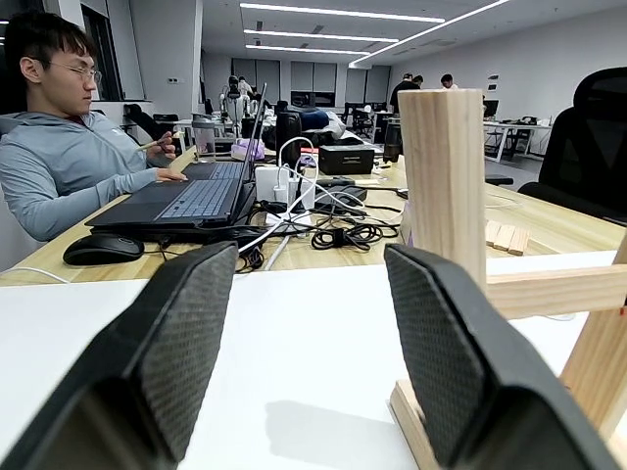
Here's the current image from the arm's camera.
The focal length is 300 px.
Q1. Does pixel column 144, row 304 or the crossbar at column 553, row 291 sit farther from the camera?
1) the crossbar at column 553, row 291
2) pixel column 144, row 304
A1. 1

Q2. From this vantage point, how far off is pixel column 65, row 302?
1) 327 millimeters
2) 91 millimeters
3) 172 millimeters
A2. 1

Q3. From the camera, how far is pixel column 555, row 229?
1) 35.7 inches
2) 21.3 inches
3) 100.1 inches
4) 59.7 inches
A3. 2

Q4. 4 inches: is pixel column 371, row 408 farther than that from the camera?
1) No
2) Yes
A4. 2

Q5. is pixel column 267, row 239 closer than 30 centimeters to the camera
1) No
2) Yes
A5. 1

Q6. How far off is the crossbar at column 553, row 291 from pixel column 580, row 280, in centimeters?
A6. 1.5 centimeters

